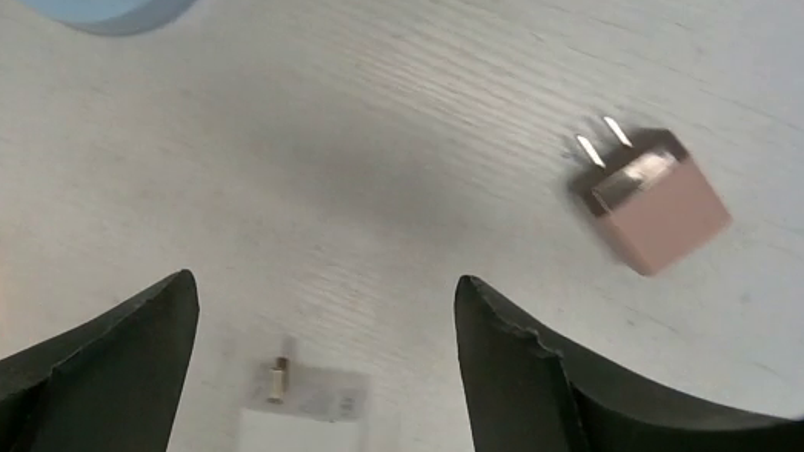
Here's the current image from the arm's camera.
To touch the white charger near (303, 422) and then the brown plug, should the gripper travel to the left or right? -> right
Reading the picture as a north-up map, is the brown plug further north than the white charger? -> yes
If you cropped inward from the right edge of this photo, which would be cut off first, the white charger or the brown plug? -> the brown plug
